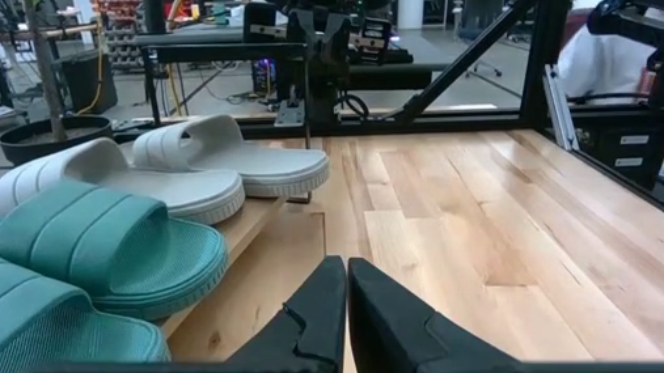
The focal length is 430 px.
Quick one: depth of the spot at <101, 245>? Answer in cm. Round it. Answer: 23 cm
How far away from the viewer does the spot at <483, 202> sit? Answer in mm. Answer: 386 mm
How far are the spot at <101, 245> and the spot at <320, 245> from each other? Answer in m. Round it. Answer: 0.16 m
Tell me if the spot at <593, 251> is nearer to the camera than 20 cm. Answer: No
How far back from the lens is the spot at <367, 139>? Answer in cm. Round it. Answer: 51 cm
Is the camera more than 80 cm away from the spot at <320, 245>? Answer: No
